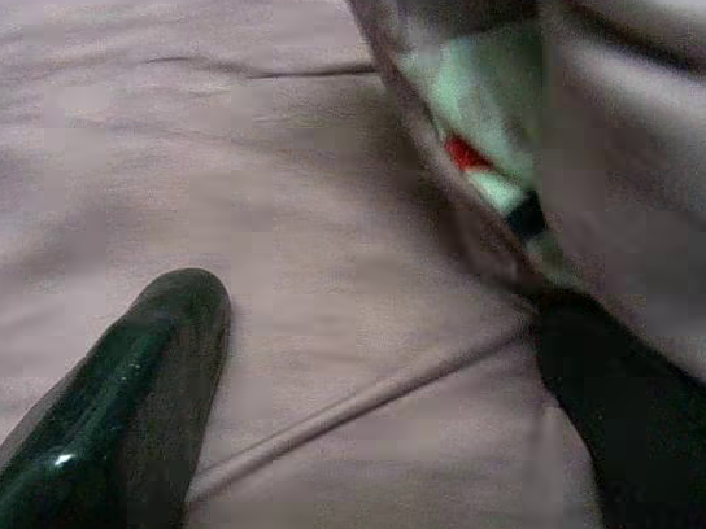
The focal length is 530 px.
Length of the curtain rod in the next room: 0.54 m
<question>Distance between the surface at (458, 454) and the spot @ (328, 195) please</question>
<answer>6.1 centimeters.</answer>
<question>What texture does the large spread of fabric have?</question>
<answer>Soft folds and creases</answer>
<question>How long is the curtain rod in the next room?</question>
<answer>The curtain rod in the next room is 0.54 m long.</answer>
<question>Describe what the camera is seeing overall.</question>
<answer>The view is mostly filled with creased cloth, which is bunched up or lifted on the right. Two dark gripper fingers reach in from the bottom corners, and the right one is against the raised cloth. The picture is somewhat blurry.</answer>
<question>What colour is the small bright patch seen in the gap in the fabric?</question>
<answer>The small bright patch is red.</answer>
